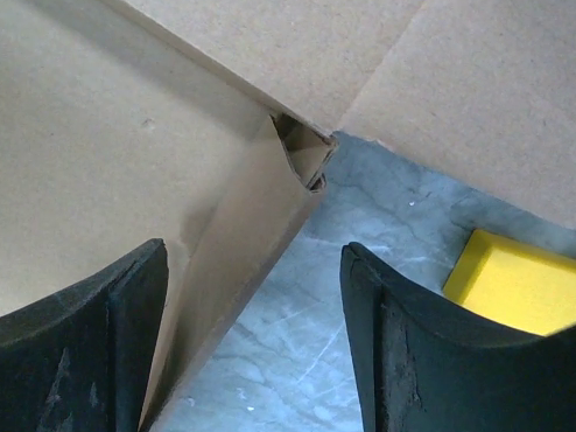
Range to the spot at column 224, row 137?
5.9 in
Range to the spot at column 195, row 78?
5.5 in
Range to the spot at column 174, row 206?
6.2 in
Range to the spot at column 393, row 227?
6.6 in
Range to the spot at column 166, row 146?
5.9 in
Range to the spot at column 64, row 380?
3.1 in
